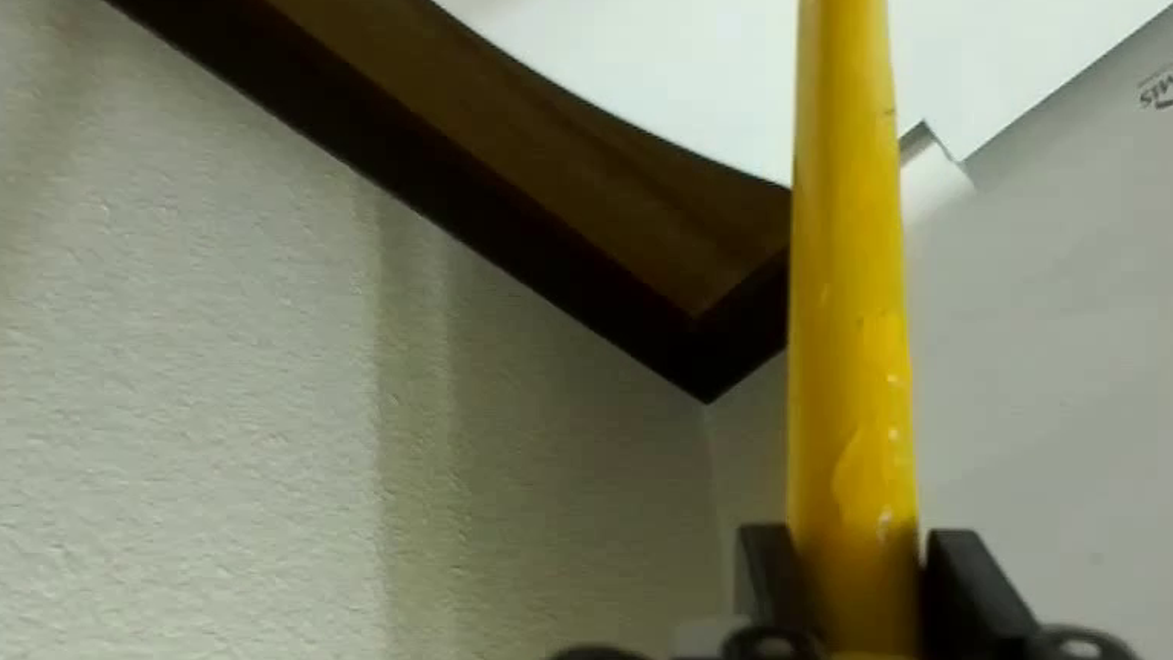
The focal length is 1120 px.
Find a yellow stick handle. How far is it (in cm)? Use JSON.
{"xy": [855, 492], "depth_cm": 16.9}
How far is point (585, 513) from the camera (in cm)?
83.5
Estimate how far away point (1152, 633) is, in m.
0.352
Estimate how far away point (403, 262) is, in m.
0.832
